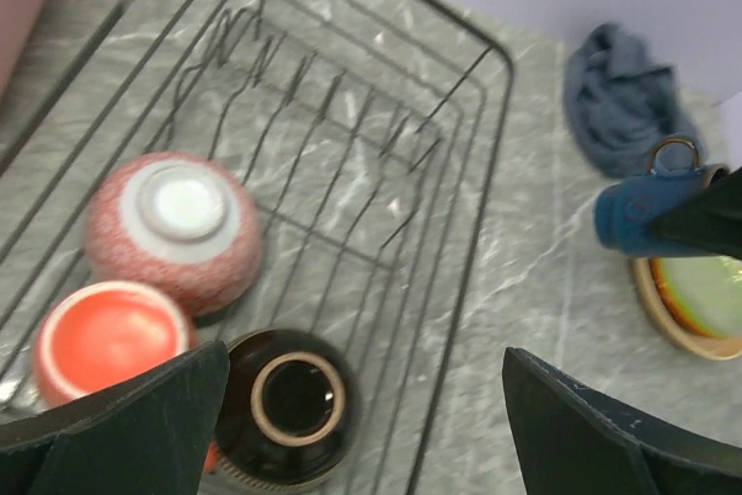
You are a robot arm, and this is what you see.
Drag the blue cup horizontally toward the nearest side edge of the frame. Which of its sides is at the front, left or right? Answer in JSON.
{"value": "right"}
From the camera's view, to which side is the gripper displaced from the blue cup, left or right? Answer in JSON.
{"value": "left"}
